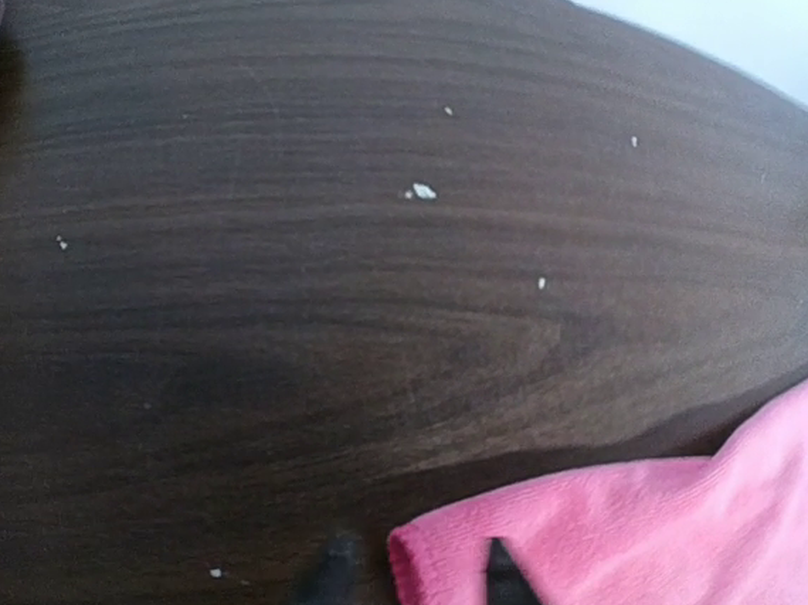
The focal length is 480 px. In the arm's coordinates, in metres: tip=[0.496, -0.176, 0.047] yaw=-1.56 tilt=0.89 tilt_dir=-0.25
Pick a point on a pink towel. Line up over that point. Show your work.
Pink towel: pixel (733, 541)
Spot straight below the gripper: (390, 551)
Gap right in the image ≈ 0.144 m
Gap up in the image ≈ -0.013 m (measured parallel to the ground, though from here the point appears above the landing spot)
Image right, in the arm's axes = (cos(yaw), sin(yaw)) = (cos(-1.56), sin(-1.56)) = (0.011, -1.000)
Image up, in the arm's axes = (-sin(yaw), cos(yaw)) = (1.000, 0.011)
Move = gap right × image right + gap up × image up = 0.144 × (0.011, -1.000) + (-0.013) × (1.000, 0.011) = (-0.011, -0.144) m
Target = tip + move = (0.496, -0.176) + (-0.011, -0.144) = (0.485, -0.320) m
Length of the move = √((-0.011)² + (-0.144)²) = 0.144 m
Lined up before moving (within 0.02 m)? 0.144 ≥ 0.02, so no
